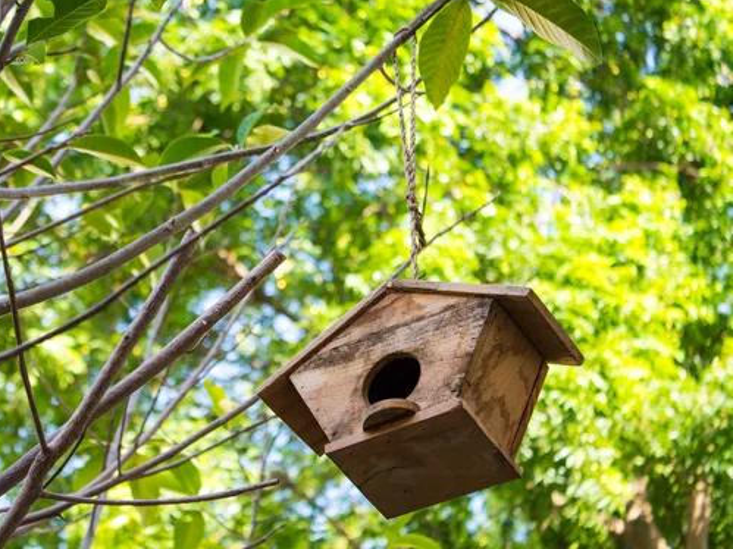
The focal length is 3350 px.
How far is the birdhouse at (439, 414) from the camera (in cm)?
258.9
